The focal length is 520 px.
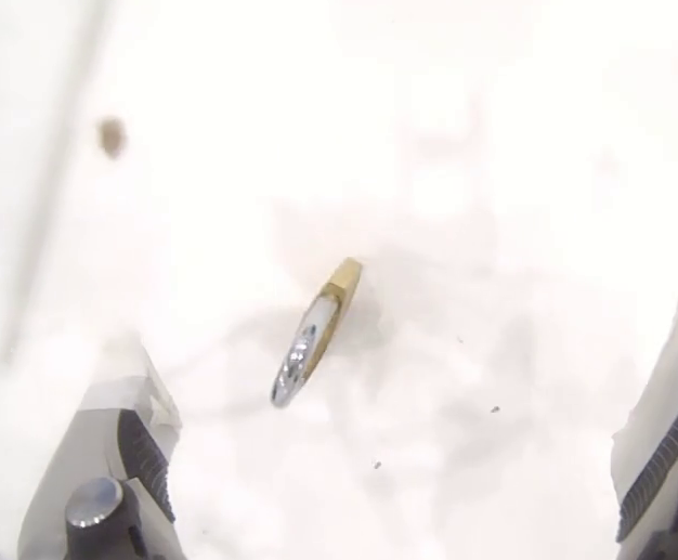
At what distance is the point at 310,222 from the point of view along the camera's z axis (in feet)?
0.68

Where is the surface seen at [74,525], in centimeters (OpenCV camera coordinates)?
(-4.0, 3.7, 8.2)

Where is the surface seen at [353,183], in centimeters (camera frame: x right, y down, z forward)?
(0.5, -3.6, 19.9)

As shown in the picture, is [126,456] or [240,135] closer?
[126,456]

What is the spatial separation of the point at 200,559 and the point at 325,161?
212 mm

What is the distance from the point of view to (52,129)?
216 millimetres

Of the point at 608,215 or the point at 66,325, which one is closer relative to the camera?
the point at 608,215

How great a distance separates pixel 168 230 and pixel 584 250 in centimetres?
16.2

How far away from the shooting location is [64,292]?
0.24 m

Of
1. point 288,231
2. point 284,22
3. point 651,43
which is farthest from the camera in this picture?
point 288,231

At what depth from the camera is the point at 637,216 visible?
0.18 m

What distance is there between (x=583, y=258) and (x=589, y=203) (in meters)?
0.02

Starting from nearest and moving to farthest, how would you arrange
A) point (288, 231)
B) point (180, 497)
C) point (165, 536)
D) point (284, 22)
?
point (165, 536) → point (284, 22) → point (288, 231) → point (180, 497)

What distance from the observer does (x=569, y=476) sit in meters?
0.21

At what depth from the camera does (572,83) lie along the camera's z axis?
17.2 centimetres

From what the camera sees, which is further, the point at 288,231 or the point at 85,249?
the point at 85,249

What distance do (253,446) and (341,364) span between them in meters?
0.06

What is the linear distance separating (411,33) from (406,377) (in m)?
0.13

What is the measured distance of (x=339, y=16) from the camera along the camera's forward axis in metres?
0.18

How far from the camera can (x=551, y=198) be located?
18.4cm

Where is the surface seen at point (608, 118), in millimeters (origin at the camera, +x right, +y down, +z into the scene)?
(92, -57, 172)

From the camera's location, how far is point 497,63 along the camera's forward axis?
0.18 metres

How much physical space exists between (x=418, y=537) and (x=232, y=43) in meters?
0.22
